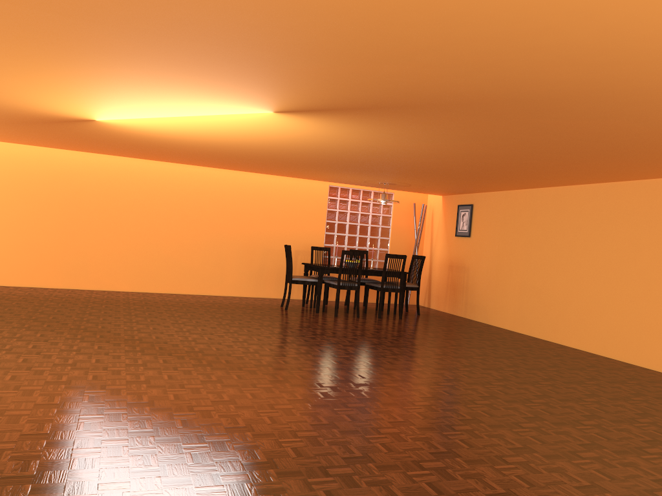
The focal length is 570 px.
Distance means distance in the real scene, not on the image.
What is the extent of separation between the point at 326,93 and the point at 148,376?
1.97 metres

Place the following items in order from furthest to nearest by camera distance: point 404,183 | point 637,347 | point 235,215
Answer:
point 235,215 → point 404,183 → point 637,347

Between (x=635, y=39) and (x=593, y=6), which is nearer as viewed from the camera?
(x=593, y=6)

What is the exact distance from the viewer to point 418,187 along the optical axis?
25.4ft

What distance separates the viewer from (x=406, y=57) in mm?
2453

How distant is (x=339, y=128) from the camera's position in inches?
163

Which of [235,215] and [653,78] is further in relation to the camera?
[235,215]

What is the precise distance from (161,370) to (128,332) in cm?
129

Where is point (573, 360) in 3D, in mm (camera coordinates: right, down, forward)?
(2211, 1027, 5221)

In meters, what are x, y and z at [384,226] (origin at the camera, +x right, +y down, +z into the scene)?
(0.82, -0.33, 8.82)

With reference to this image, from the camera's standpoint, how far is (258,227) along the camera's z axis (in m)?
8.13

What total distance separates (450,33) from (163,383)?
243cm

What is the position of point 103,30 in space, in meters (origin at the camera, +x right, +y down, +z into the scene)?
(-0.96, -0.92, 2.43)

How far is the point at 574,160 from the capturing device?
15.1ft

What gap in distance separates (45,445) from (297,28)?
191cm

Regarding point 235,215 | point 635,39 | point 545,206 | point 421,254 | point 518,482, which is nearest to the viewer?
point 635,39

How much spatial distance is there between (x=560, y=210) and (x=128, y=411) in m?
5.12

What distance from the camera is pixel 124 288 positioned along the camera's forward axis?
755 cm

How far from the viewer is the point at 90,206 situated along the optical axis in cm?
736

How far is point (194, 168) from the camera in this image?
7788 mm

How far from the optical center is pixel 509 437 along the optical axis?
9.40 ft

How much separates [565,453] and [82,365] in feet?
9.19
